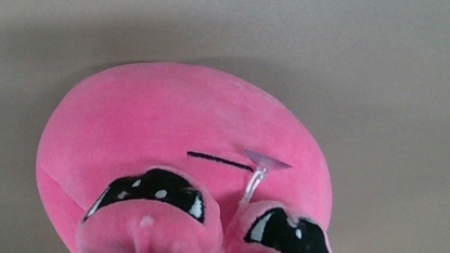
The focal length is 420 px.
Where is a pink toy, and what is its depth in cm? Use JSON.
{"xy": [146, 171], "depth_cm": 21.0}
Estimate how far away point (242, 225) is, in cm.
20.0
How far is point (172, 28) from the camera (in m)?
0.305
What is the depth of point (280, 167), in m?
0.232
